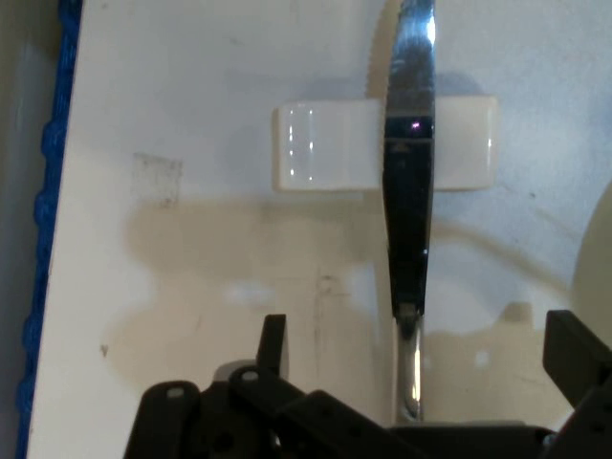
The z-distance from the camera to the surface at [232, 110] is 8.5 inches.
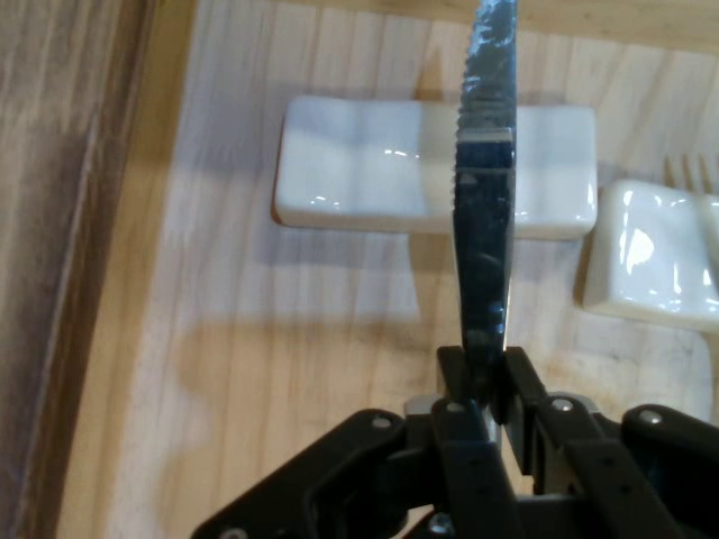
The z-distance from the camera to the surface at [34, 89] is 5.4 inches.
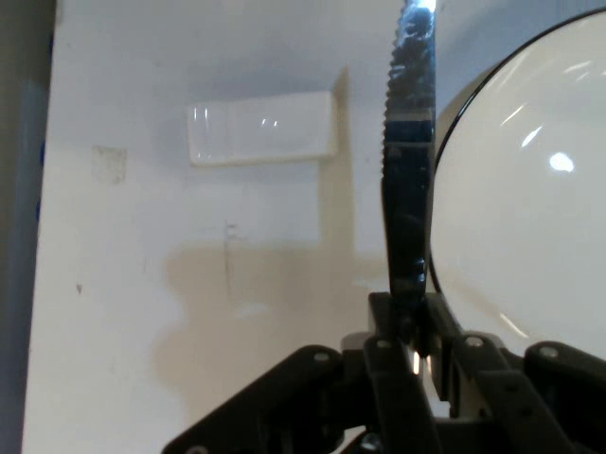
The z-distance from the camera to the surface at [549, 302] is 10.9 inches.
